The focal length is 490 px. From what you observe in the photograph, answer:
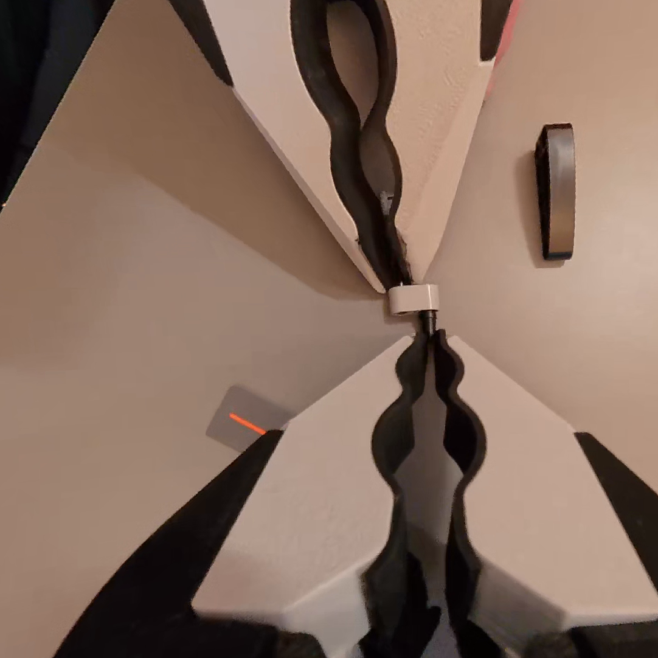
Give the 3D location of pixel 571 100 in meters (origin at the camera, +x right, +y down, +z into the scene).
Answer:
(0.083, -0.076, 0.160)

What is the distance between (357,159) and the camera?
0.461 feet

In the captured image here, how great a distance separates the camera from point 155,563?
0.072m

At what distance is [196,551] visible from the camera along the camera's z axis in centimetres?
7.3

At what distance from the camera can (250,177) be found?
17.4cm

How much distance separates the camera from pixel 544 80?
163 millimetres

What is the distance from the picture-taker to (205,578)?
0.225ft

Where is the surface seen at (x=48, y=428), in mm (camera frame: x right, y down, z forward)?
(-82, 32, 169)

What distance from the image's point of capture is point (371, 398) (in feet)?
0.334

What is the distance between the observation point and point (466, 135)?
0.118 metres

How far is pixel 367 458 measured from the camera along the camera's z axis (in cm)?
8.5

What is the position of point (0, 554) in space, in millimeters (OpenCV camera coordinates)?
(-95, 69, 164)
